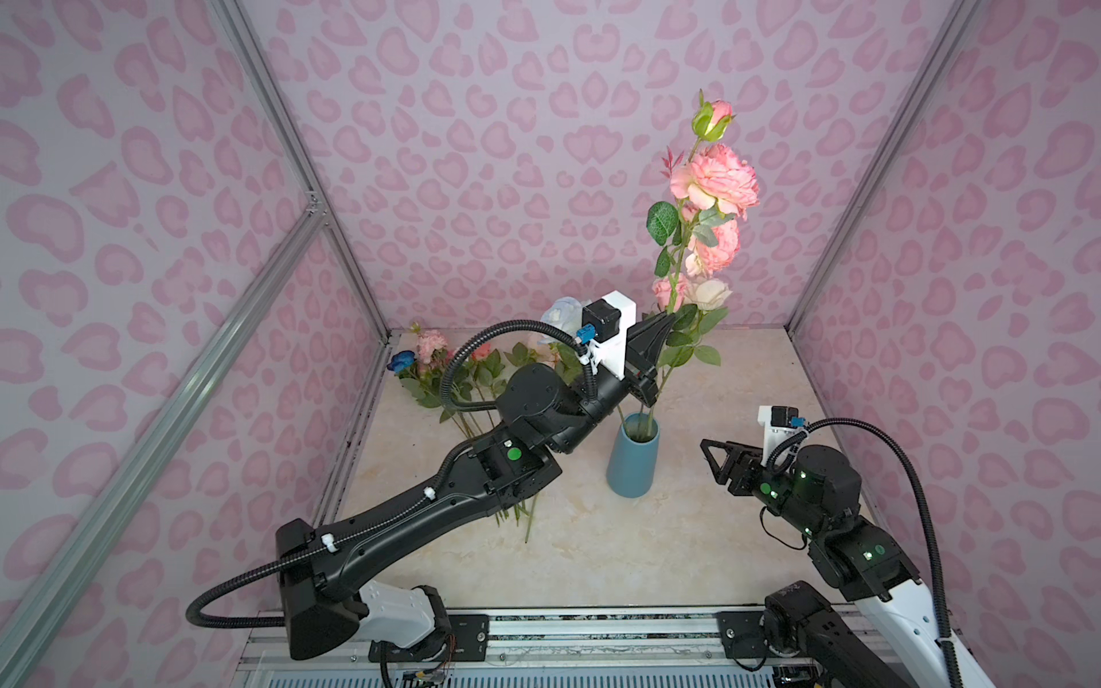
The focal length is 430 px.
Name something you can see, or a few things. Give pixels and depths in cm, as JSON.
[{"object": "pink peony flower stem", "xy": [430, 341], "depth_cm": 104.6}, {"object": "dark blue small flower", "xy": [403, 360], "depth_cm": 107.0}]
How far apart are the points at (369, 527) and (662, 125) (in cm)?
87.4
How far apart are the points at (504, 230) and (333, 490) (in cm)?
72.2
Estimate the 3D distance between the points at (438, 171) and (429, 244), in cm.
18.9
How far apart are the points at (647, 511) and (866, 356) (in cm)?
61.8
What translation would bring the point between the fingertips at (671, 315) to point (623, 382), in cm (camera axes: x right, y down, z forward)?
-6.2, 7.8, -3.4
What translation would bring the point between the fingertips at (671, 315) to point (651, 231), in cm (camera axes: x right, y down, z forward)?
-4.5, -6.8, -10.5
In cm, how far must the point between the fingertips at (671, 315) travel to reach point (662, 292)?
16.3
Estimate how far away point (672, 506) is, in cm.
90.6
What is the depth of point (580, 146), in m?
0.89
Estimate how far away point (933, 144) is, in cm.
79.4
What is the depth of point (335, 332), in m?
1.04
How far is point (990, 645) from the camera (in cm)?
70.2
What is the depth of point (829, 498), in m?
0.52
